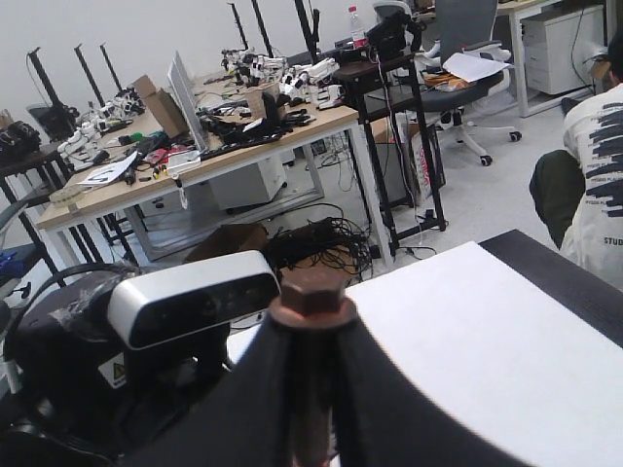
Measured from the camera, pixel (278, 41) is 4.51 meters away.
Pixel (196, 134) lies at a distance from pixel (315, 422) of about 1.92 meters.
Of pixel (80, 84) and pixel (196, 134), the one sitting further away is pixel (80, 84).
From where the picture was taken, pixel (315, 422) is about 0.10 meters away.
Comparing pixel (97, 356) with pixel (78, 130), the object at greater depth is pixel (78, 130).
The photo places pixel (219, 211) at a depth of 3.35 meters.
